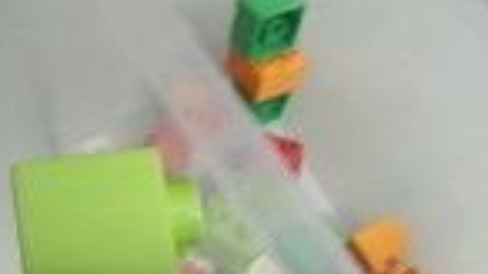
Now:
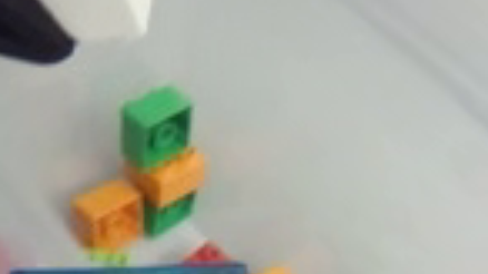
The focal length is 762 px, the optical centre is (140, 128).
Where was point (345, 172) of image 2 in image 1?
[443, 91]
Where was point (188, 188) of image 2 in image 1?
[285, 88]
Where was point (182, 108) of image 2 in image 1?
[295, 7]
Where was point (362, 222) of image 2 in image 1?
[451, 142]
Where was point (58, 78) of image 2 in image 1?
out of view
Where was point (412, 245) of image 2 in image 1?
out of view
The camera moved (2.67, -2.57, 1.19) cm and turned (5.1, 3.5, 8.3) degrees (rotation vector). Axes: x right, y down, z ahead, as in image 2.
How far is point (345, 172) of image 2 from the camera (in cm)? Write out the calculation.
Same point in image 1: (443, 91)
Lens distortion: too large to triangulate
Estimated depth: about 33.6 cm
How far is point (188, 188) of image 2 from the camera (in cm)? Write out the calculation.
Same point in image 1: (285, 88)
Lens distortion: small
With the camera's turn undone = (285, 88) rotated by (-5.1, -3.5, -8.3) degrees = (235, 139)
Shift in y = 139 - 188 = -49 px
Pixels from centre = 139 - 128 = 11 px
Depth = (focal length * move down - pixels from centre * move ahead) / shift = (762 * (-2.57) - 11 * 1.19) / (-49) = (-1958.34 - 13.09) / (-49) = -1971.43 / (-49) = 40.2 cm
